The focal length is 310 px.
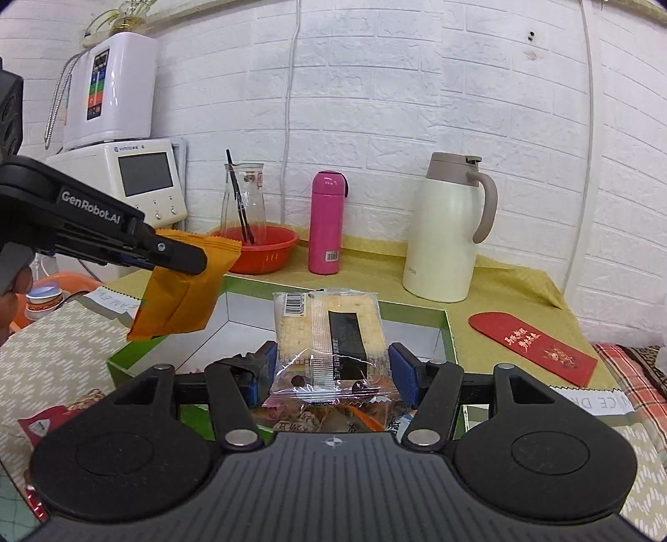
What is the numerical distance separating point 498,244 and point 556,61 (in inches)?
17.64

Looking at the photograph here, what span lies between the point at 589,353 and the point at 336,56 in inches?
29.35

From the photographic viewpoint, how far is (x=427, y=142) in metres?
0.572

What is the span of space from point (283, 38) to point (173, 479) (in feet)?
2.573

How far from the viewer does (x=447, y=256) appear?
0.511 meters

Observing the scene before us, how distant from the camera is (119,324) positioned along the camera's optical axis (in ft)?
1.189

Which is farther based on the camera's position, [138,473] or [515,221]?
[515,221]

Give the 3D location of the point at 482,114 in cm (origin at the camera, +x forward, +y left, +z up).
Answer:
(51.9, -29.7, 31.6)

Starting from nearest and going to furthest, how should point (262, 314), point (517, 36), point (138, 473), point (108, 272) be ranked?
point (138, 473)
point (262, 314)
point (517, 36)
point (108, 272)

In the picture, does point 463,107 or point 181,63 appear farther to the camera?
point 181,63

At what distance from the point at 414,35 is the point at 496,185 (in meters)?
0.363

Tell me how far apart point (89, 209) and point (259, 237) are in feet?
1.714

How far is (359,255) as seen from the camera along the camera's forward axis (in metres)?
0.672

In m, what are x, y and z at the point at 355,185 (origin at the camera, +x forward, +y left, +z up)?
(0.641, -0.043, 0.181)

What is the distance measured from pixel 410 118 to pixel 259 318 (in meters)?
0.479

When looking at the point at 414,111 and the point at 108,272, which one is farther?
the point at 108,272

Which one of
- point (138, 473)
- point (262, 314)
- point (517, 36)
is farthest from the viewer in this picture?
point (517, 36)

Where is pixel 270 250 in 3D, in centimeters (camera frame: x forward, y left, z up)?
(56.1, 11.8, 3.8)

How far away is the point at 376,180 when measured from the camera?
626mm

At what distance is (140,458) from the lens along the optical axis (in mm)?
42

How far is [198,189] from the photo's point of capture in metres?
0.745

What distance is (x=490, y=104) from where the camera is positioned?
19.94 inches

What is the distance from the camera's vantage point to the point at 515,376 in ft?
0.257
